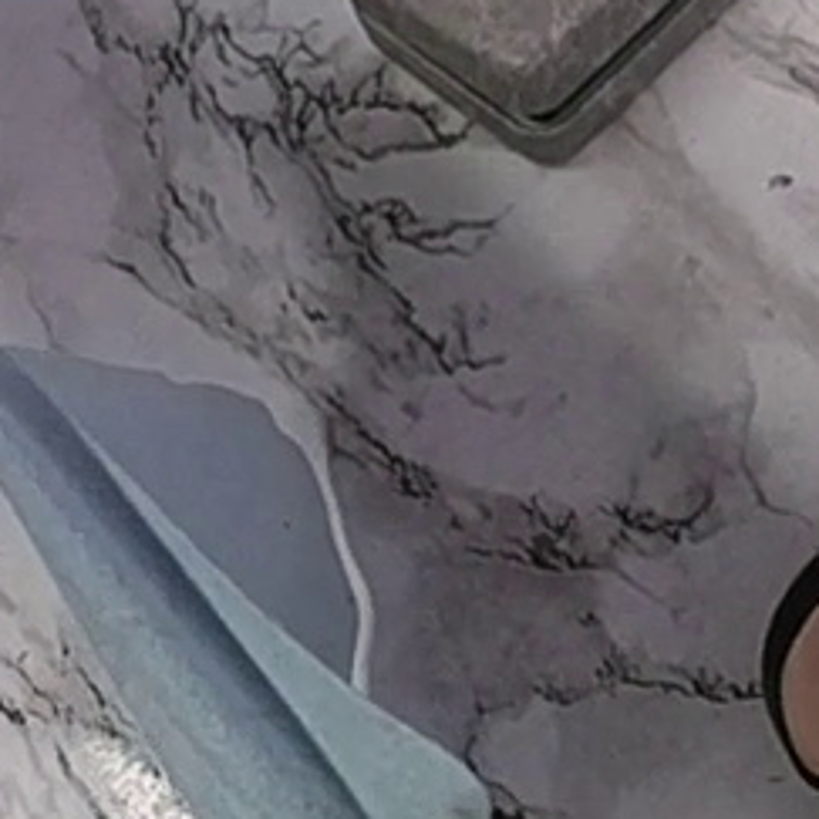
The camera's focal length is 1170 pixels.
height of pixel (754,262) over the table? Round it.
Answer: approx. 0 in
